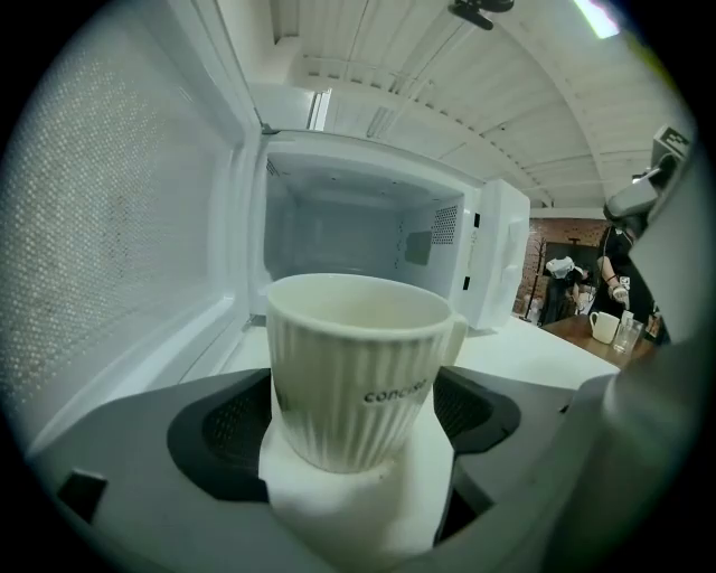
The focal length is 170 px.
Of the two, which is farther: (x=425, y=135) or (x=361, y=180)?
(x=425, y=135)

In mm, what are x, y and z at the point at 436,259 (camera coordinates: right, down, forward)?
(137, -48, 283)

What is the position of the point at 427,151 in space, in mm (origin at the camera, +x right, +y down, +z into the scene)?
(1305, -2581, 2606)

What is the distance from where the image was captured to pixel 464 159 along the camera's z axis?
2507mm

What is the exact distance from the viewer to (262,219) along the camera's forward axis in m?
0.183

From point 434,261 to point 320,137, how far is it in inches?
10.25

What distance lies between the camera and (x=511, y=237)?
20.2 centimetres

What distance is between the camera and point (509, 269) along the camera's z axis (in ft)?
0.705

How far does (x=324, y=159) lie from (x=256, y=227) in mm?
119

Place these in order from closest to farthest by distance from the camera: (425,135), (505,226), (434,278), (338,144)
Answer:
(338,144) → (505,226) → (434,278) → (425,135)

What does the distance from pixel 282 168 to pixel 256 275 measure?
6.02 inches

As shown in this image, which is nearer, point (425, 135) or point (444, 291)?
point (444, 291)

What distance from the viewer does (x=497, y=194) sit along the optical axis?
197 mm

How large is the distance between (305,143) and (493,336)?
1.336 feet

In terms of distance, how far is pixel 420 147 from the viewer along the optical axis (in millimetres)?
2512

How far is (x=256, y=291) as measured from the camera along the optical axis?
19.5cm

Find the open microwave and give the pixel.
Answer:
(359, 218)

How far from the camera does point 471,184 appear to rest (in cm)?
21.2
